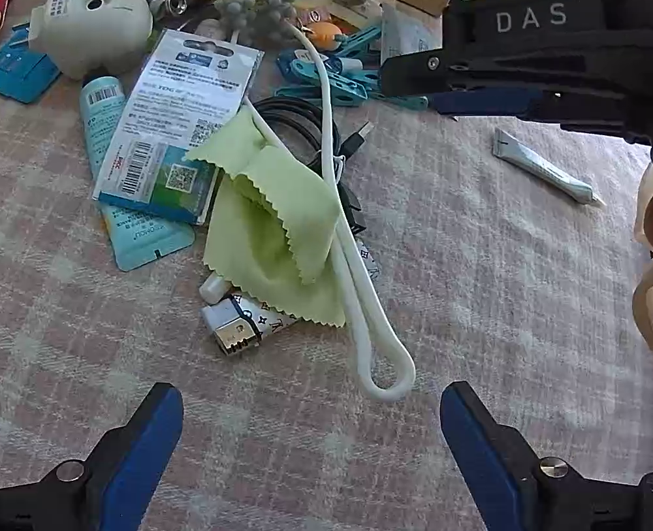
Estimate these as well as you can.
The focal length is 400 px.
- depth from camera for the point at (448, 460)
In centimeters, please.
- Close to 17.1 centimeters.
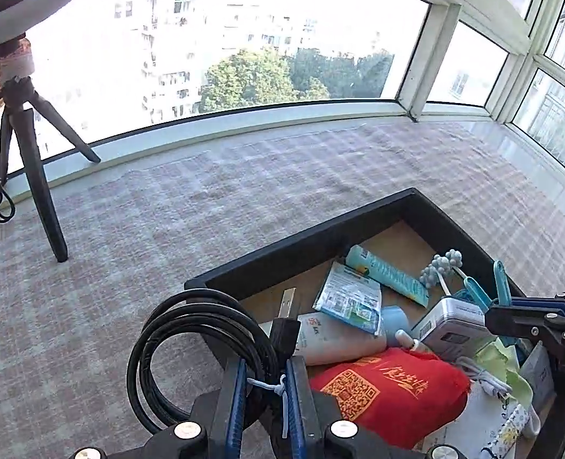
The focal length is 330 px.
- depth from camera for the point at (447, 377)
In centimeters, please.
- Close to 18.2 centimeters.
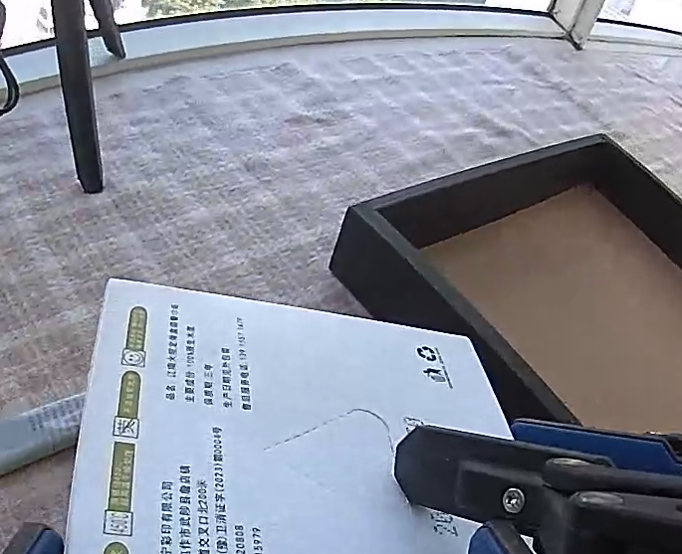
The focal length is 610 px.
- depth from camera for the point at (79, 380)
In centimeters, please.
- Close to 26.1 centimeters.
